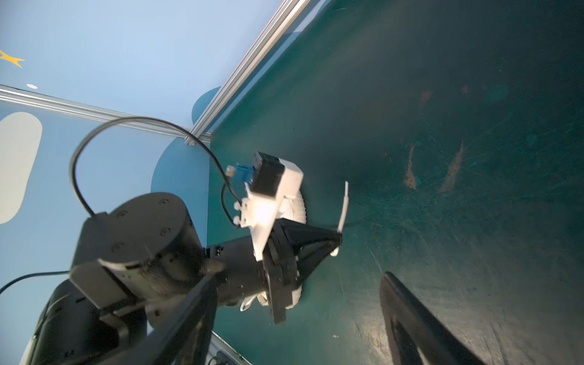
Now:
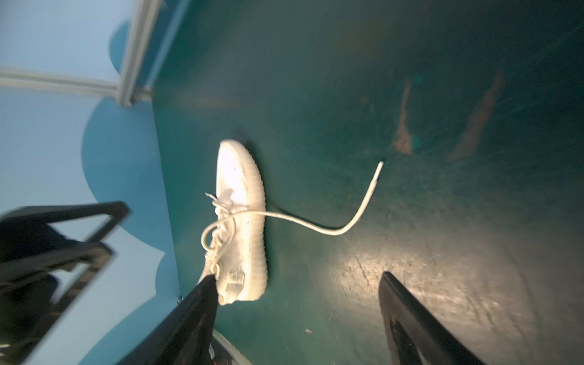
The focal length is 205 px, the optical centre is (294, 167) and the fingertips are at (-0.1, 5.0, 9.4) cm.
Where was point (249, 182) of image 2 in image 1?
[295, 205]
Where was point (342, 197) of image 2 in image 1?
[369, 218]
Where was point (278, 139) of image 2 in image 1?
[320, 175]
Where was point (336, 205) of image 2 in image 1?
[363, 224]
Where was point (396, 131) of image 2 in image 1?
[406, 174]
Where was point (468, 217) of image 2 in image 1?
[453, 230]
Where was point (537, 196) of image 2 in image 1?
[489, 214]
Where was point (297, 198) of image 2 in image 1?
[333, 220]
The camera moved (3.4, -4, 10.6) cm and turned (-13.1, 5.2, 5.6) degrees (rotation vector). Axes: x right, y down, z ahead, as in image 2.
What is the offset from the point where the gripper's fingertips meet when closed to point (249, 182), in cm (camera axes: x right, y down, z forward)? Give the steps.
Match in image 1: (295, 205)
Lens distortion: small
Without the rotation = (295, 205) rotated by (13.1, -5.2, -5.6) degrees = (278, 158)
Disparity in x = 278 − 249 = 29 px
Pixels from centre = 278 − 294 = -16 px
Depth = (focal length × move right − pixels from centre × move ahead) / disparity = (205 × 3.4 − (-16) × 10.6) / 29 = (697 − (-169.6)) / 29 = 866.6 / 29 = 29.9 cm
Right of the camera ≈ -6.6 cm
Down from the camera ≈ 1.9 cm
Offset = (right, down, depth) − fingertips = (-6.6, 1.9, 29.9) − (-0.1, 5.0, 9.4) = (-6.5, -3.1, 20.5) cm
Between the fingers? no
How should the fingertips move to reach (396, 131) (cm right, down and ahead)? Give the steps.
Match in image 1: (406, 174)
Lens distortion: small, but non-square pixels can throw off triangulation
Depth by eye ≈ 17.3 cm
Right of the camera = (x − centre x) × depth / focal length = (396 − 294) × 17.3 / 205 = 8.6 cm
Down from the camera = (y − centre y) × depth / focal length = (131 − 167) × 17.3 / 205 = -3.0 cm
Offset = (right, down, depth) − fingertips = (8.6, -3.0, 17.3) − (-0.1, 5.0, 9.4) = (8.7, -8.0, 7.9) cm
Between the fingers? no
